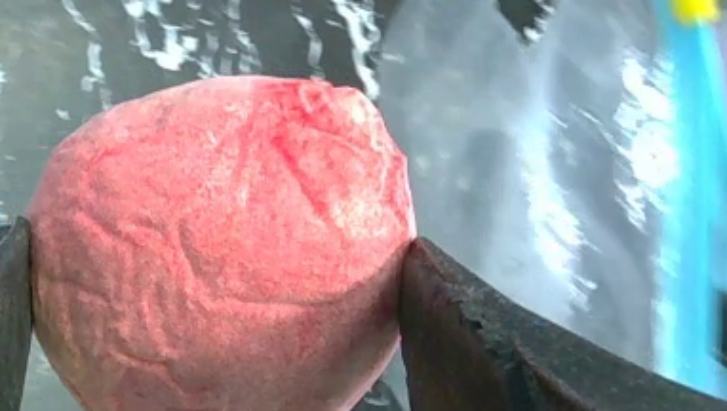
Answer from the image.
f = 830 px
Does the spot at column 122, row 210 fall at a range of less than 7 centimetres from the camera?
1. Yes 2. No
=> 2.
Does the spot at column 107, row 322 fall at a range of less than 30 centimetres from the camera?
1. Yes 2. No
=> 1.
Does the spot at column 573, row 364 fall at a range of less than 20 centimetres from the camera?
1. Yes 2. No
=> 1.
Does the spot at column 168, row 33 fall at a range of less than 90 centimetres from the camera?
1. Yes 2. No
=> 1.
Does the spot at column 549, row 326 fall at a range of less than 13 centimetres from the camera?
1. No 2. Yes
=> 2.
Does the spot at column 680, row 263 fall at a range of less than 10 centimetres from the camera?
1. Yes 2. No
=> 2.
